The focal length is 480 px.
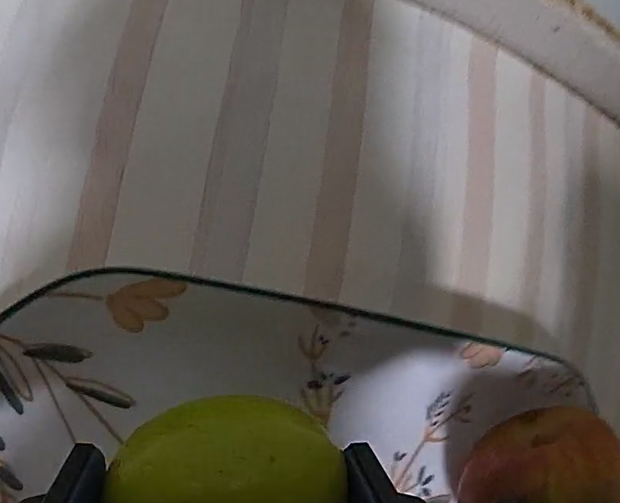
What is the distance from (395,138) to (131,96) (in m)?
0.098

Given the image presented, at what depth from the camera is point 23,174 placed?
13.4 centimetres

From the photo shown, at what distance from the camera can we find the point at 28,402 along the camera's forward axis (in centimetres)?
11.7

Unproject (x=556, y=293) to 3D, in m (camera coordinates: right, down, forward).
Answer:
(0.120, 0.016, 0.208)

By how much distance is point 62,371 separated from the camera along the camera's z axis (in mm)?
122

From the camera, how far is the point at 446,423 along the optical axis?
170mm

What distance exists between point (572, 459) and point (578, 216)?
0.429 feet

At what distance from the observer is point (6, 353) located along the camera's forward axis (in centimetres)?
10.8

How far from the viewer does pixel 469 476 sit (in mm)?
154

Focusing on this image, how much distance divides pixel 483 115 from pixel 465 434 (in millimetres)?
136

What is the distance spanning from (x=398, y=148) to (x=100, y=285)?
12.1cm

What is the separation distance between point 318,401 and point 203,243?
0.211 feet

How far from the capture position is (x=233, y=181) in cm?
15.8

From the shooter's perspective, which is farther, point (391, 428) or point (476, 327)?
point (476, 327)

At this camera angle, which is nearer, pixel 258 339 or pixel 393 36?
pixel 258 339

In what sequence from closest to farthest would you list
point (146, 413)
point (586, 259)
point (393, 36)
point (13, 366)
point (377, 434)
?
point (13, 366), point (146, 413), point (377, 434), point (393, 36), point (586, 259)

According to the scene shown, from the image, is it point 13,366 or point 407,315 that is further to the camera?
point 407,315

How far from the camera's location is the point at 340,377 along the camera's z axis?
0.498 ft

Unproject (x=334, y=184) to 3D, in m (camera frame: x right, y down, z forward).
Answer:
(0.009, -0.024, 0.171)

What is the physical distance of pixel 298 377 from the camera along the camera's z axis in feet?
0.483

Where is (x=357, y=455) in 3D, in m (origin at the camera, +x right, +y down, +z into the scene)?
(0.013, 0.048, 0.107)

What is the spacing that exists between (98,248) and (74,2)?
0.313 feet

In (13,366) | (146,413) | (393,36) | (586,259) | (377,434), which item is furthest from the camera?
(586,259)
